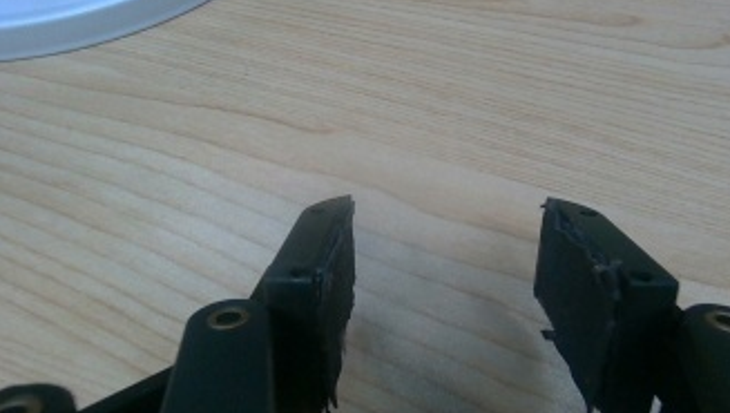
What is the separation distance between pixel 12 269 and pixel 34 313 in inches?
0.65

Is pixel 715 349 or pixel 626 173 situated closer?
pixel 715 349

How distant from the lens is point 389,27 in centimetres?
18.3

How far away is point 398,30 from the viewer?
18.3cm

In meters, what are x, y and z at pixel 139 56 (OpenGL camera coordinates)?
(-0.080, 0.054, -0.180)

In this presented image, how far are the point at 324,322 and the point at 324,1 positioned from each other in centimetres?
15.8

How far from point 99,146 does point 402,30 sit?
0.111m

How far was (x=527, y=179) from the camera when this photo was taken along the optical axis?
139 mm

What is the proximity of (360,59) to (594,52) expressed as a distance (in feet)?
0.278

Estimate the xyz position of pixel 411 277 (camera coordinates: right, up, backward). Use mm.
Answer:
(12, -18, -123)

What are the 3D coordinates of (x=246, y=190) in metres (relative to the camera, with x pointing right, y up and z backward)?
(-0.034, 0.004, -0.142)

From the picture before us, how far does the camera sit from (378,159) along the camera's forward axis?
146 mm

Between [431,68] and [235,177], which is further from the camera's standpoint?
[431,68]

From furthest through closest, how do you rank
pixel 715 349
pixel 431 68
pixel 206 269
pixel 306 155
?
pixel 431 68 > pixel 306 155 > pixel 206 269 > pixel 715 349

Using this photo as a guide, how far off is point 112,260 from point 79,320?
1.7 centimetres

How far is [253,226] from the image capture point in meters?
0.135

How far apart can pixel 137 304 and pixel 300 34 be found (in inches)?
4.41

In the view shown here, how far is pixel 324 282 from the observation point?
0.241 feet

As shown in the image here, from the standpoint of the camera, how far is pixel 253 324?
6.7cm

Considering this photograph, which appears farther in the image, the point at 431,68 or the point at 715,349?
the point at 431,68

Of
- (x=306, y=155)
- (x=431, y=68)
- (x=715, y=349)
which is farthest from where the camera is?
(x=431, y=68)

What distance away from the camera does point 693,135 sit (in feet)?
0.477

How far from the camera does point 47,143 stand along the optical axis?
0.157 metres
